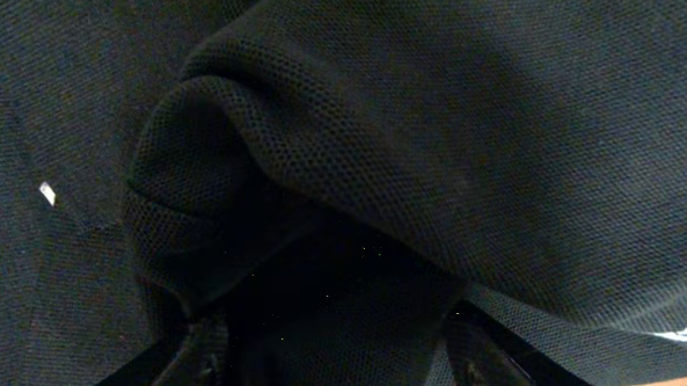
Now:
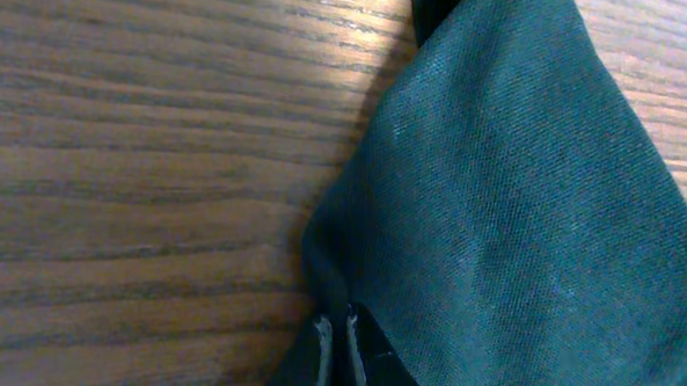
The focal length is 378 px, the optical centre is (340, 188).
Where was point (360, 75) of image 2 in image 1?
out of view
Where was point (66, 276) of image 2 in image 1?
out of view
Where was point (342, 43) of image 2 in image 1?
out of view
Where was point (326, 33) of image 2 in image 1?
out of view
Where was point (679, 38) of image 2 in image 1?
out of view
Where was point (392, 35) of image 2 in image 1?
out of view
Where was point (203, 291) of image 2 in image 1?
out of view
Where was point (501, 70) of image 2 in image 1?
out of view
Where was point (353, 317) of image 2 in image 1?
on the gripper
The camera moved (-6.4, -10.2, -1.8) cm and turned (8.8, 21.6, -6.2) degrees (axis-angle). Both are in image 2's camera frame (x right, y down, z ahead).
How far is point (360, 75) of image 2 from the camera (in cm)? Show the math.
Match in image 1: out of view, so can't triangulate
Depth ≈ 10.4 cm
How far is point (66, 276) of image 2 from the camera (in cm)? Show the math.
Match in image 1: out of view, so can't triangulate
Depth ≈ 7.8 cm
